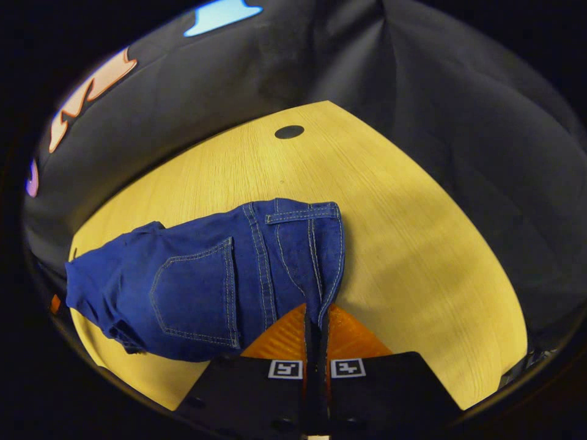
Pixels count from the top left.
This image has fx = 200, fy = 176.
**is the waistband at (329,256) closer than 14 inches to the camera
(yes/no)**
Yes

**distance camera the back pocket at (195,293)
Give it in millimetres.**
179 millimetres

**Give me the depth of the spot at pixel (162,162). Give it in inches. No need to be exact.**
16 inches

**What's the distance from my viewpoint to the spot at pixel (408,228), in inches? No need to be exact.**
7 inches

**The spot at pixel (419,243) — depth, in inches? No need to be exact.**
7 inches

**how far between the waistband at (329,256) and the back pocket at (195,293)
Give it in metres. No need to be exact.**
0.15 metres

